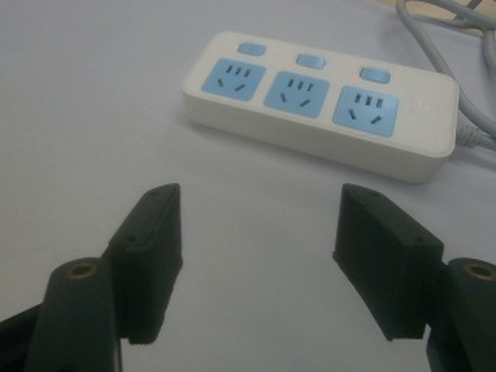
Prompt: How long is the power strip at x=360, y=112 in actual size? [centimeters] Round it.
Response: Around 16 centimeters, longest side.

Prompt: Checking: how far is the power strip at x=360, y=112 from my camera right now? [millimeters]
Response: About 198 millimeters.

